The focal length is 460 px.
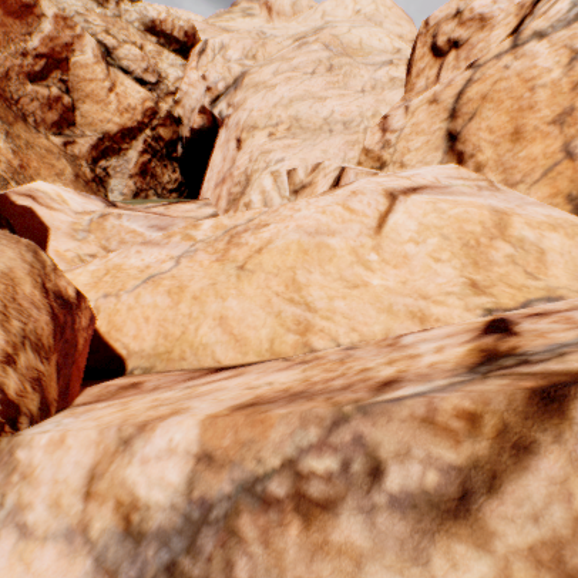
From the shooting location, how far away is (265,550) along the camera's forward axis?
2584mm

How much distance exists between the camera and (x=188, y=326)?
842cm

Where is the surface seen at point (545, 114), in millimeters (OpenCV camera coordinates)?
(5577, -3799, 9106)

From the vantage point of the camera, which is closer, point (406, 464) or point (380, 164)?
point (406, 464)

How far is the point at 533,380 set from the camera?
2521mm

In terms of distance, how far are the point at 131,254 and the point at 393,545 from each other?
975 cm

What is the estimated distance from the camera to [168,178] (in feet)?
87.6

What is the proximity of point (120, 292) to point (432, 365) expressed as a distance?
7.32 meters

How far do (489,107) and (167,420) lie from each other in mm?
10568

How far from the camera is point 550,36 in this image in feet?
32.5

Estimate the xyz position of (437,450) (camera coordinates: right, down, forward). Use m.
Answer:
(0.82, 0.88, 2.42)

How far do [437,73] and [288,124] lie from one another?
559 centimetres

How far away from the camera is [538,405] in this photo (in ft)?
7.48

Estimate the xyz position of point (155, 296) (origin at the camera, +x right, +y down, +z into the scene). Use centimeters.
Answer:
(-244, 13, 907)

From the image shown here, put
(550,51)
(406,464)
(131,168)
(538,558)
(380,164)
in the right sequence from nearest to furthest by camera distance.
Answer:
(538,558) < (406,464) < (550,51) < (380,164) < (131,168)

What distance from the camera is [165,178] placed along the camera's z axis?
26576 mm

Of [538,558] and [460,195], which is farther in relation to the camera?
[460,195]

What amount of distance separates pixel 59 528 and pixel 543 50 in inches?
486

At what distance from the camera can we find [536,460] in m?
2.12

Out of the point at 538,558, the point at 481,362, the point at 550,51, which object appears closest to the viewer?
the point at 538,558

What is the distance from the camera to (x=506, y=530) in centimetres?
209

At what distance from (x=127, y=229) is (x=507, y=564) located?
45.1 ft

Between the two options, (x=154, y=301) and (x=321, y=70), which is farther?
(x=321, y=70)
